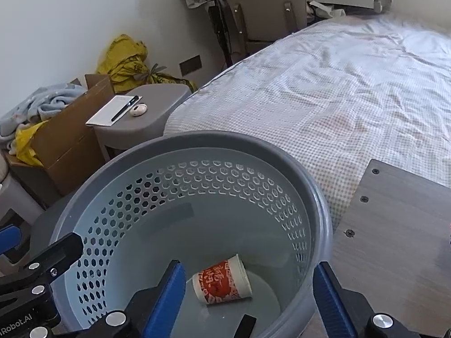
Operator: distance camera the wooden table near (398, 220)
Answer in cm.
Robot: Around 22.4 centimetres.
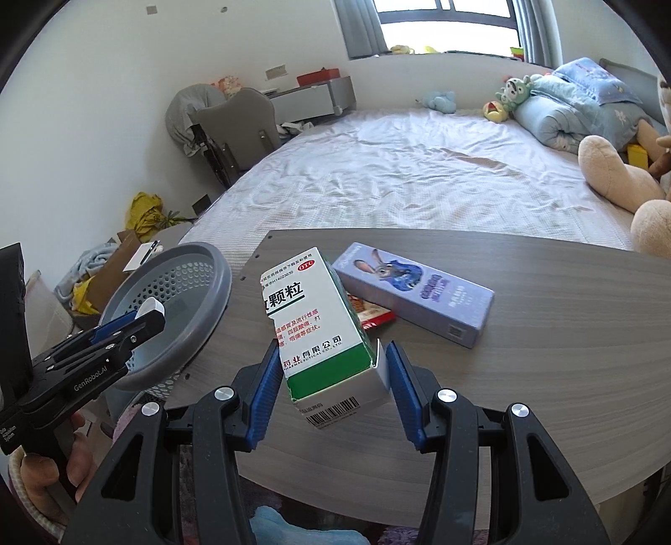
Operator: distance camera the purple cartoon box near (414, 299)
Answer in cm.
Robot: Around 20.2 centimetres.
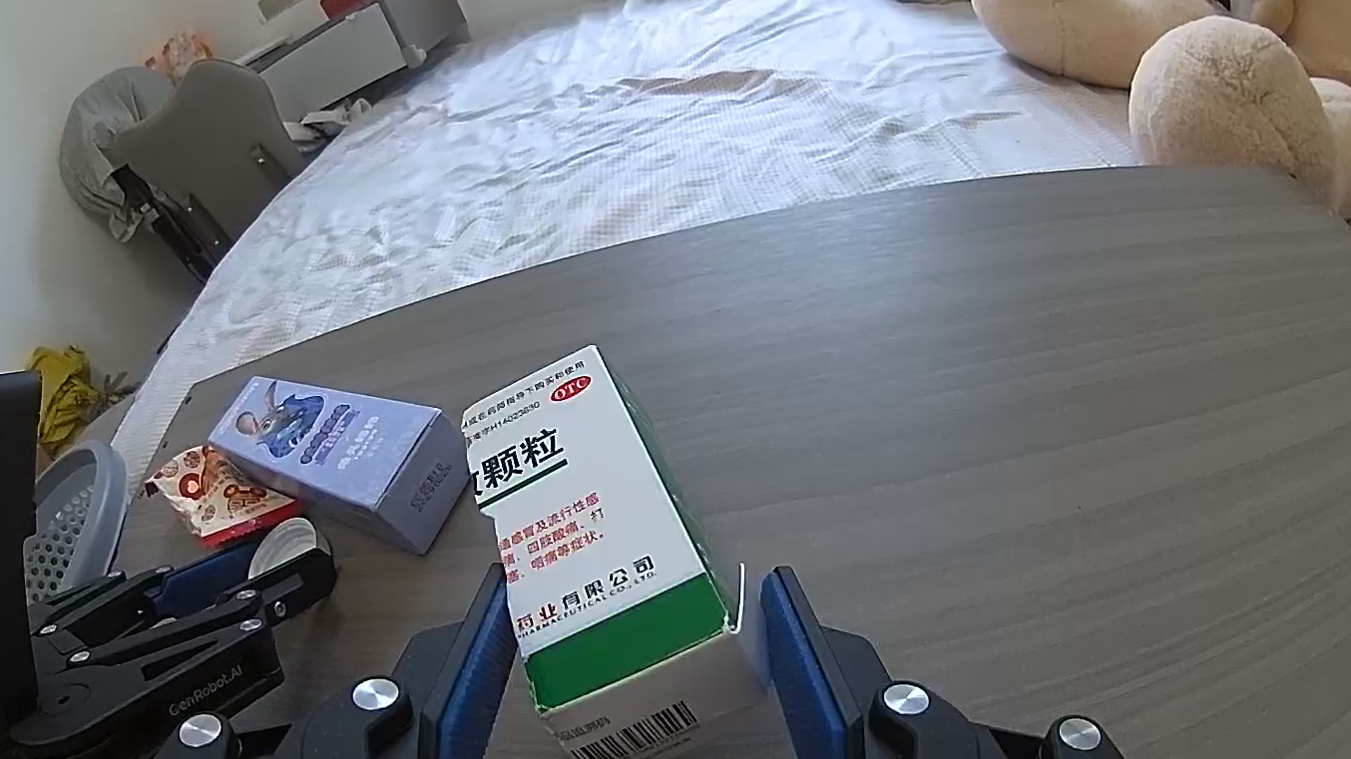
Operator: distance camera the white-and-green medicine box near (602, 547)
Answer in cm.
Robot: Around 10.7 centimetres.
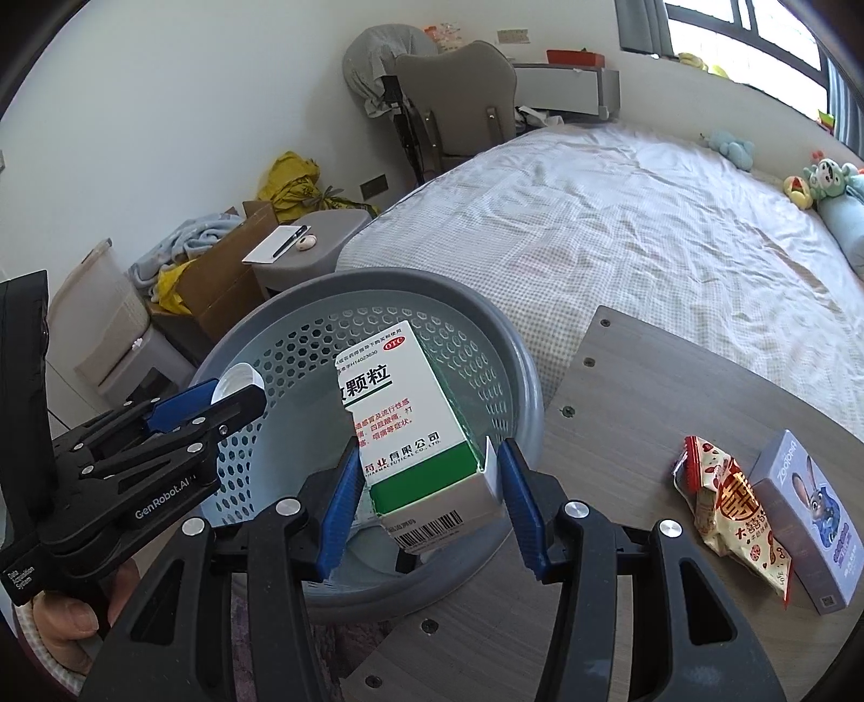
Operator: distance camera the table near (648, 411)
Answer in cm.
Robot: Around 17.5 centimetres.
